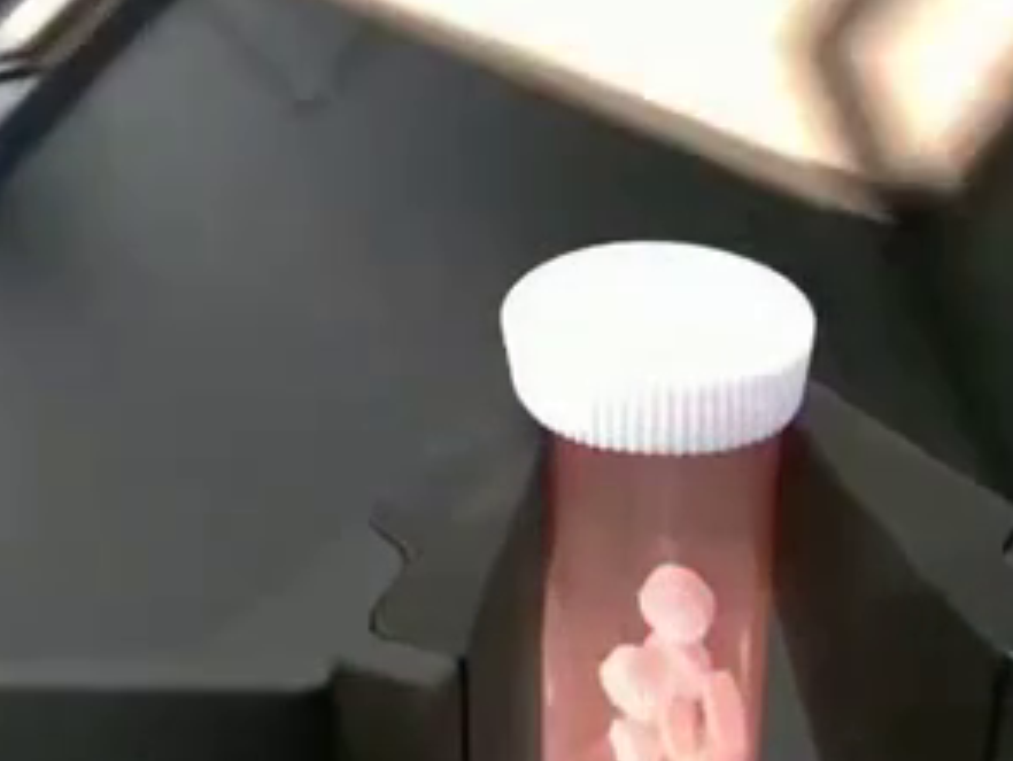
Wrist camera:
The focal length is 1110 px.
How wide does the hand have to open to take the white cap near (659, 349)? [inches] Digits only.
Answer: 1.0
